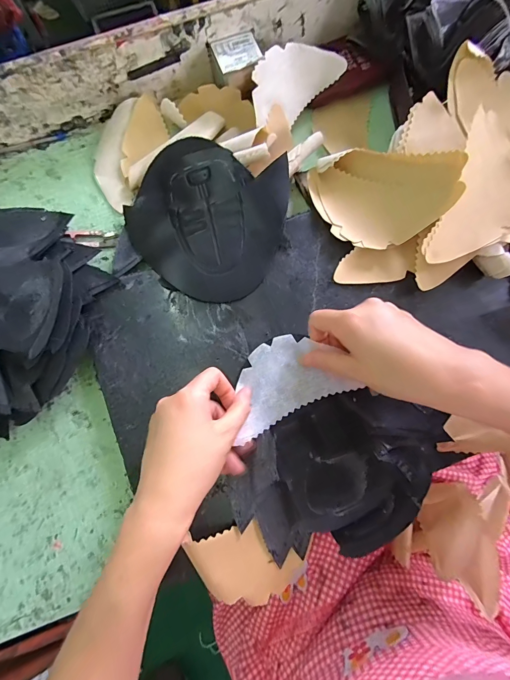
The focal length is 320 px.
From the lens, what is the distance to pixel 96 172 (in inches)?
15.45

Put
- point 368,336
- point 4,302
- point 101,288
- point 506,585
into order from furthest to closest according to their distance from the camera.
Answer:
point 506,585
point 101,288
point 4,302
point 368,336

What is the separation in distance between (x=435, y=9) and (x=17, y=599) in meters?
0.710

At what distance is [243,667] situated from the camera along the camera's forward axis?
1.178ft

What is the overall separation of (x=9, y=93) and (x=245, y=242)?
0.980ft

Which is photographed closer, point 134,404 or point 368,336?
point 368,336

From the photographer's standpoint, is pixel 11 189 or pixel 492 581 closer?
pixel 492 581

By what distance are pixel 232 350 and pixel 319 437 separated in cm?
11.9

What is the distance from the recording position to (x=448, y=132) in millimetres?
331

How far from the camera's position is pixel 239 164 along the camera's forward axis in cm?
35.6

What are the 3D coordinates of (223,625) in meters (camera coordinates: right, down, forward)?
(-0.038, 0.342, 0.388)

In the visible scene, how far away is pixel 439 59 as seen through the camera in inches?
13.60

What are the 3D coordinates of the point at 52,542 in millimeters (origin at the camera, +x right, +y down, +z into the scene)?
(-199, 200, 320)

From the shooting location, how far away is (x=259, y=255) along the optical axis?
0.346 meters

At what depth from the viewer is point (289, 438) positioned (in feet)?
1.004

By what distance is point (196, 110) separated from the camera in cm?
39.6

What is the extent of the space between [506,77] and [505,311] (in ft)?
0.838

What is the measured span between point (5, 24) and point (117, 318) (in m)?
1.308

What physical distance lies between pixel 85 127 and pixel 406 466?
0.534m

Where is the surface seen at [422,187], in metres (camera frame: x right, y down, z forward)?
(0.167, -0.152, 0.324)

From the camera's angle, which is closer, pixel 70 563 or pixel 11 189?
pixel 70 563

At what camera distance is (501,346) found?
1.107 feet

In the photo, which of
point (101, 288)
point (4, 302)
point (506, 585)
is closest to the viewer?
point (4, 302)
